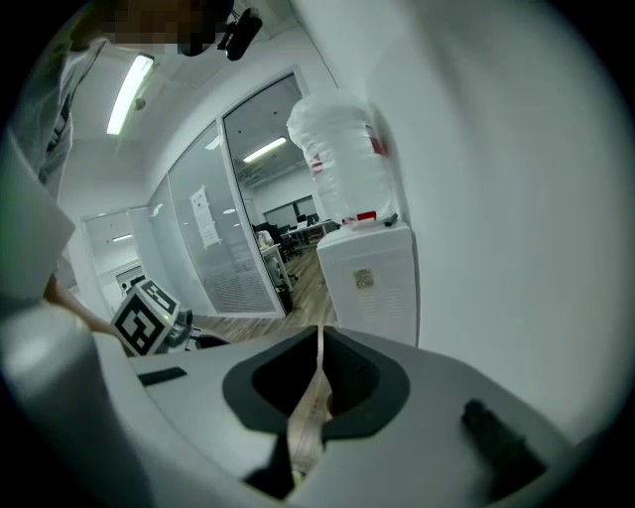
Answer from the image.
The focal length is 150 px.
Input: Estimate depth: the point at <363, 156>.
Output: Looks like 372 millimeters.
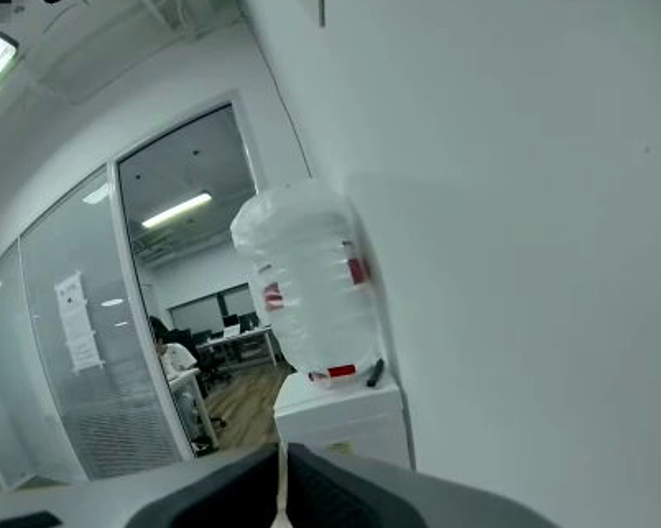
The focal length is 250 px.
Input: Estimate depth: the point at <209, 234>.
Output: Looks like 4110 millimeters.
